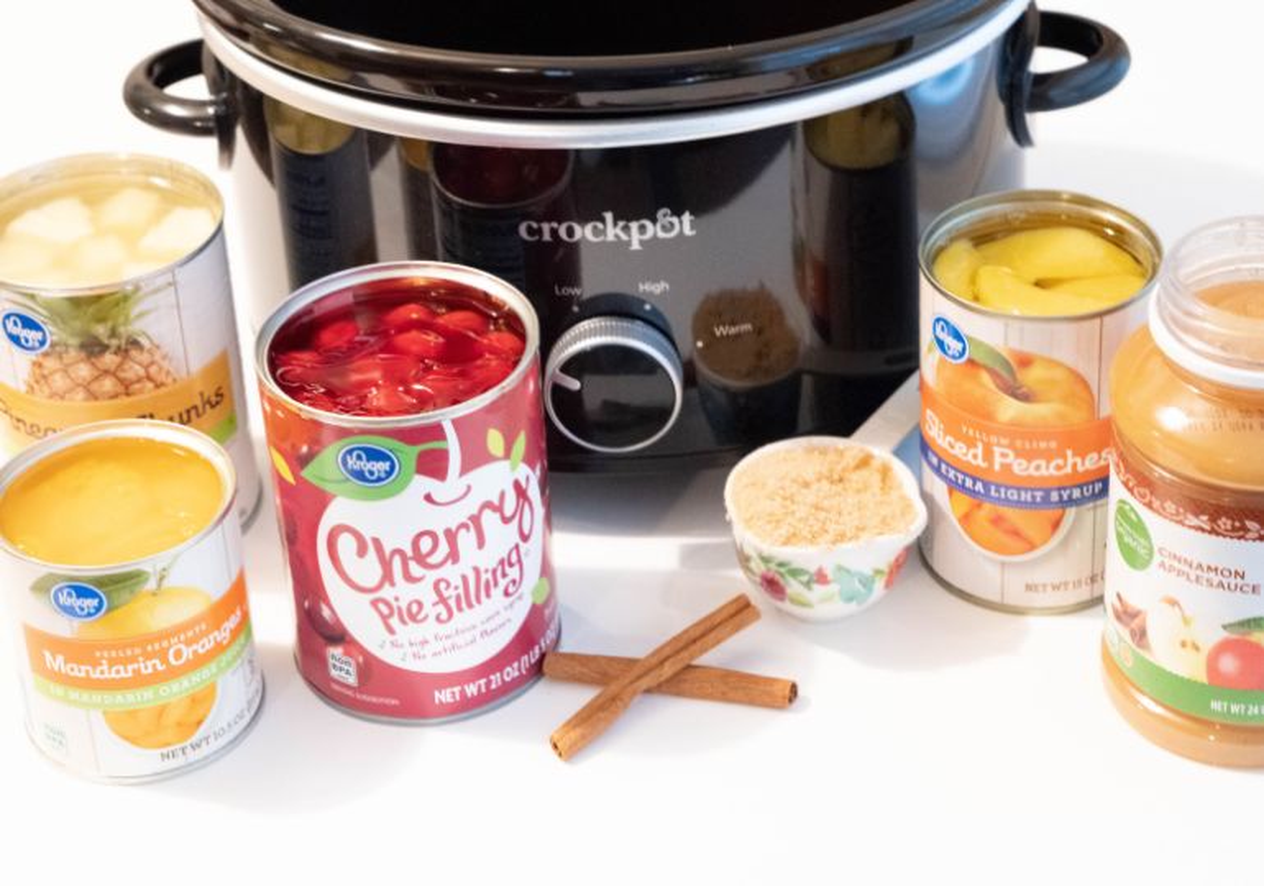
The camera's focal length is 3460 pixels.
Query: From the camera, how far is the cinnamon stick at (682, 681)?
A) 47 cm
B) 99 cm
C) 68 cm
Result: B
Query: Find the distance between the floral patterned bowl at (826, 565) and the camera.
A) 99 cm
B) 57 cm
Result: A
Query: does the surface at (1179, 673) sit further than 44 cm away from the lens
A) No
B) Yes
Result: B
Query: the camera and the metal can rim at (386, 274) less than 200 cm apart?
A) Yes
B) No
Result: A
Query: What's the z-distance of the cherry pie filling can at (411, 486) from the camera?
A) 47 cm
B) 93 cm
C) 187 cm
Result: B
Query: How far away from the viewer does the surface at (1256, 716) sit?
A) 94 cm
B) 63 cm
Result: A
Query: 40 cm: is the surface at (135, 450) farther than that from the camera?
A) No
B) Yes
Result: B
